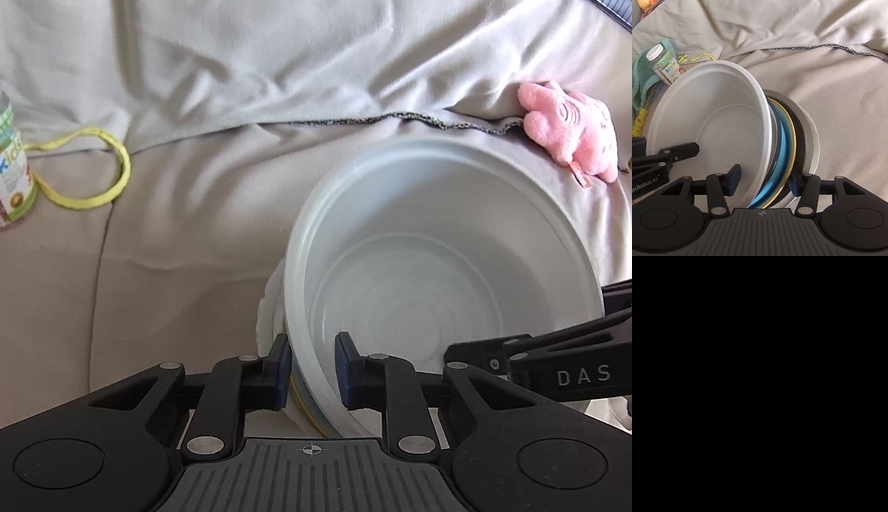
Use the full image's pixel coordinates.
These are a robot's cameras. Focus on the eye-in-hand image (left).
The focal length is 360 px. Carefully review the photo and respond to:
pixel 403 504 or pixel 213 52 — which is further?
pixel 213 52

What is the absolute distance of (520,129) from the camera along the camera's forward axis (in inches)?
19.54

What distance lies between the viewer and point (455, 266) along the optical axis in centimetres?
17.4

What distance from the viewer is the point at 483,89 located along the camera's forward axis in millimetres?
444

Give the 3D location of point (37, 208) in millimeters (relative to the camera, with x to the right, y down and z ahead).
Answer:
(-306, -53, 306)

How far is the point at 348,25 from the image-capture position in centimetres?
35.9

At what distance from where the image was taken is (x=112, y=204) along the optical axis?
1.099 ft

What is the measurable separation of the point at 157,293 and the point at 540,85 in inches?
24.46

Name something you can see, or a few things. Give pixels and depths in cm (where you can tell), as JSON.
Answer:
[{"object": "yellow cord", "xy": [89, 168]}, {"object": "beige couch cover", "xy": [165, 275], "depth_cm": 28.7}]

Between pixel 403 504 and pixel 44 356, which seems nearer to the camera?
pixel 403 504

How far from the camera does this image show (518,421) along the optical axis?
0.062 m

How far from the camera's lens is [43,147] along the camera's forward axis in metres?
0.340

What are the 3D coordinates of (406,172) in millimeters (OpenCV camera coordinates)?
(40, -37, 152)

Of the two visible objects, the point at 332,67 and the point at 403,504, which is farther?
the point at 332,67

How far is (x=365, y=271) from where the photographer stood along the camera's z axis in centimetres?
16.9

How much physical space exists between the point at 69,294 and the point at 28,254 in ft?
0.245

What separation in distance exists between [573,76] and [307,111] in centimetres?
48.5

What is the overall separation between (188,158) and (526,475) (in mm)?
392
